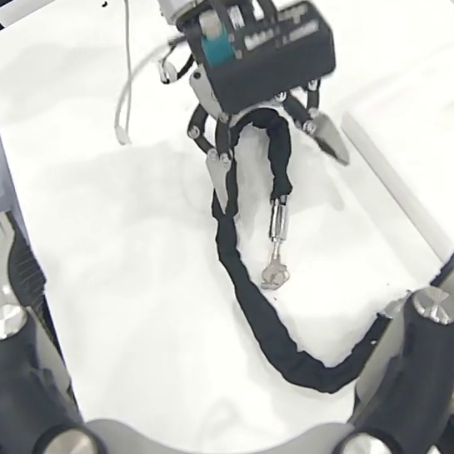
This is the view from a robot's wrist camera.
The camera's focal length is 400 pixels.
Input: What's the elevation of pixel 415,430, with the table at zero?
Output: 0.344 meters
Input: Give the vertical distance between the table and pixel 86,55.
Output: 0.000 meters
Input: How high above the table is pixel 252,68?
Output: 0.256 meters
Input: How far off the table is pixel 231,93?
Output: 0.245 meters
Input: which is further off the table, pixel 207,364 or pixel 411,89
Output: pixel 411,89
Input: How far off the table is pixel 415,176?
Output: 0.037 meters
